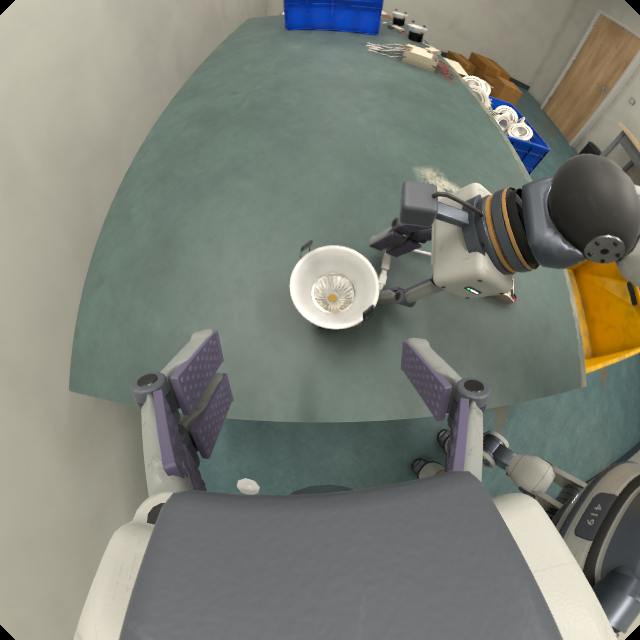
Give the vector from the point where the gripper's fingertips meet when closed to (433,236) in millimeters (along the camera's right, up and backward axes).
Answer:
(102, 98, -80)

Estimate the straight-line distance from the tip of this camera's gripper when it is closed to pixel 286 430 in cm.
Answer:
100.7

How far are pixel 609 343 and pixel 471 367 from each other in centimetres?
93.1

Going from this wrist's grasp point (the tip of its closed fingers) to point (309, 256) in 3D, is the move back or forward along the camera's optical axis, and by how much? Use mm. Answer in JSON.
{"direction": "forward", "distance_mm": 130}

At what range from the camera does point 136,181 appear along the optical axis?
1.279ft

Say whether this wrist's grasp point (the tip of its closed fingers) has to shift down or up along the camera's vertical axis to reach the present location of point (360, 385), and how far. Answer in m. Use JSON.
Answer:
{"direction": "down", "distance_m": 0.052}

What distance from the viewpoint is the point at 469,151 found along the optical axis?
0.421m

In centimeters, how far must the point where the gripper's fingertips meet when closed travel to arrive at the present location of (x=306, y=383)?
18.1

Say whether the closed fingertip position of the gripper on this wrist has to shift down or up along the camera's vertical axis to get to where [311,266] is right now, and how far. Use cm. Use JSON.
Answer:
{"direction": "up", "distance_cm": 8.0}

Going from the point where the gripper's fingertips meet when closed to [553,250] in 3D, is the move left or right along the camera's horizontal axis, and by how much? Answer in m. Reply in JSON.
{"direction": "right", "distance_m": 0.143}

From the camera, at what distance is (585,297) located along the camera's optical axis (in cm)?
69.7

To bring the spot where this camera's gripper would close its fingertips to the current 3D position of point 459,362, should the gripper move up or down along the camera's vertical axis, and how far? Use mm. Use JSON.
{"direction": "down", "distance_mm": 30}

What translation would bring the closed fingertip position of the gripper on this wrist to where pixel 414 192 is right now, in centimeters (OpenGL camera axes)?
(6.3, 10.7, -2.0)

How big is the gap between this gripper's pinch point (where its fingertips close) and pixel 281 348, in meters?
0.189

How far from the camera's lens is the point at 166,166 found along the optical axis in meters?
0.397

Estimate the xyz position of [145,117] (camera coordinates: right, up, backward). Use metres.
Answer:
(-0.664, 0.770, -0.647)

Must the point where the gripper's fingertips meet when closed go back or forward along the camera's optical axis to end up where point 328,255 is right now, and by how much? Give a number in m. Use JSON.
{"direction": "forward", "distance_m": 0.138}

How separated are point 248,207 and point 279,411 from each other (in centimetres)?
29.1

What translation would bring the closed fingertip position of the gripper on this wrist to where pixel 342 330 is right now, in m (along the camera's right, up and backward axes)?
(0.030, 0.013, -0.191)

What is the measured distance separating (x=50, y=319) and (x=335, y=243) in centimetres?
69.6
